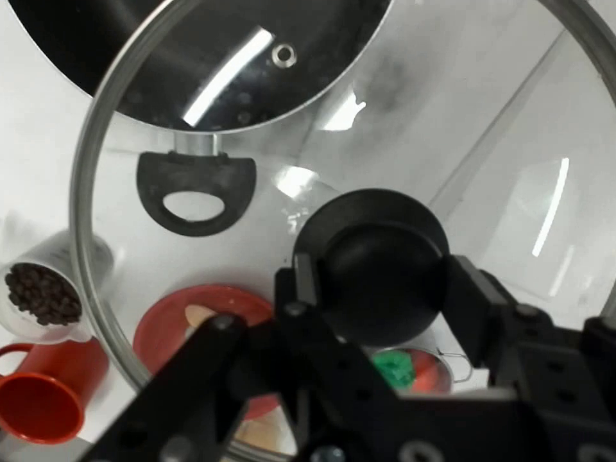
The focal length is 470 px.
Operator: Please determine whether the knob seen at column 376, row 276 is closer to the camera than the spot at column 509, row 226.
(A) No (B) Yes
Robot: B
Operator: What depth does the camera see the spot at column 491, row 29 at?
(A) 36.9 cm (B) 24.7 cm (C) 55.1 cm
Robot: A
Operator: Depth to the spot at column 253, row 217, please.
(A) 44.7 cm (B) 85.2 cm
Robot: A
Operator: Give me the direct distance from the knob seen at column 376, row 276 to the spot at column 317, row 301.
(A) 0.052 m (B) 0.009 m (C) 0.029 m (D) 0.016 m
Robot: C
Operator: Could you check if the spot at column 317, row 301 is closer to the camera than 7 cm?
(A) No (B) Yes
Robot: A
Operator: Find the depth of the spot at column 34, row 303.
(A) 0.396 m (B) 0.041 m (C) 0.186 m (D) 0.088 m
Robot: A
